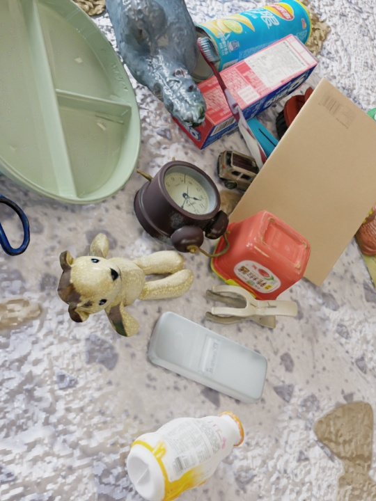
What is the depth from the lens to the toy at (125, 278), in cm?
61.3
